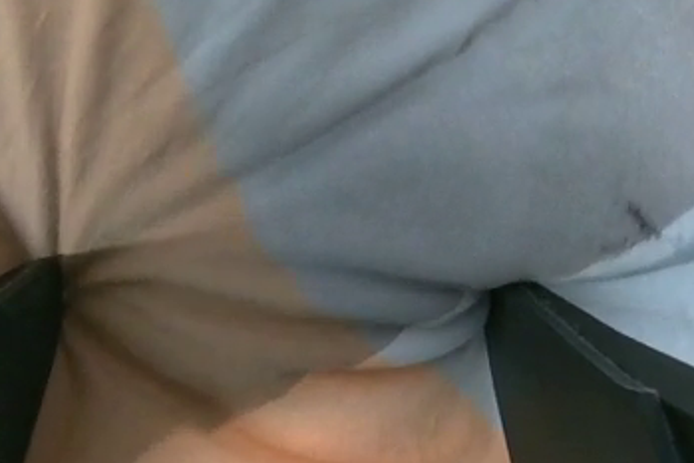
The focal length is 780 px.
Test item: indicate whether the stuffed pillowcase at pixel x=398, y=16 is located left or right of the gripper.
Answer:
Right.
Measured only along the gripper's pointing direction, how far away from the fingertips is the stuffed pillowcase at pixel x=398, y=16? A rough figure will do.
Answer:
22 mm.
